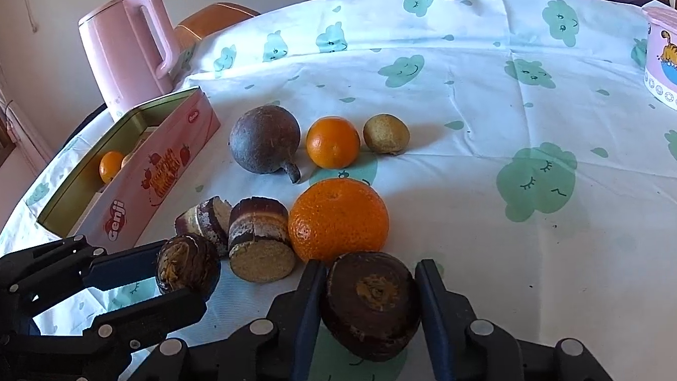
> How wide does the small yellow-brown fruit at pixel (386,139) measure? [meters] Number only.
0.030
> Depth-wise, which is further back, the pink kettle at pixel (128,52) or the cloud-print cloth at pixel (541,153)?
pink kettle
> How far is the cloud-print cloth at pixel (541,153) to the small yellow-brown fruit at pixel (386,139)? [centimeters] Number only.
9.9
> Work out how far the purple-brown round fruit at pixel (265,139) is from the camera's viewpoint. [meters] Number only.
0.185
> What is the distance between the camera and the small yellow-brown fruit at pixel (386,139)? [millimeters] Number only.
189
